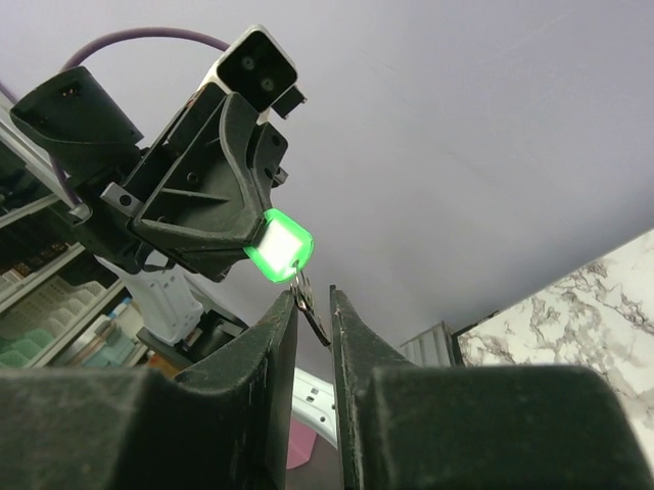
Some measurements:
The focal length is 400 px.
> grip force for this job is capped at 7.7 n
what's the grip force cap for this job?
7.7 n
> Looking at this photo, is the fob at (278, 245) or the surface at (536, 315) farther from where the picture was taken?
the surface at (536, 315)
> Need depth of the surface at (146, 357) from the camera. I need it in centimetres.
around 226.1 cm
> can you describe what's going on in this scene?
a black robot gripper at the upper left is holding a bright green tag with a pale middle, and the camera's own dark jaws are reaching up near the ring hanging from it. behind them there's a plain grey wall, a white marble-patterned surface on the right and some shelves on the left.
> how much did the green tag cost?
i can't tell its price from a photo.
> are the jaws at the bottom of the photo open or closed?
nearly closed, just a narrow gap
